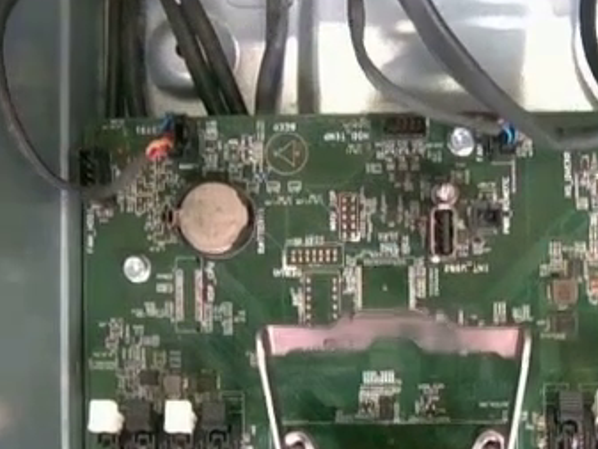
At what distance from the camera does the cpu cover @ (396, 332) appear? roughly 19.8 cm
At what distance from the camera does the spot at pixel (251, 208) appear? roughly 20.5 cm
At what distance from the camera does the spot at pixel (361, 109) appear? roughly 21.9 cm
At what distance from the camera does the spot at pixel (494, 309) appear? roughly 19.5 cm
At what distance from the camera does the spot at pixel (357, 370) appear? roughly 20.0 cm
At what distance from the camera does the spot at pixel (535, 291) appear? roughly 19.4 cm
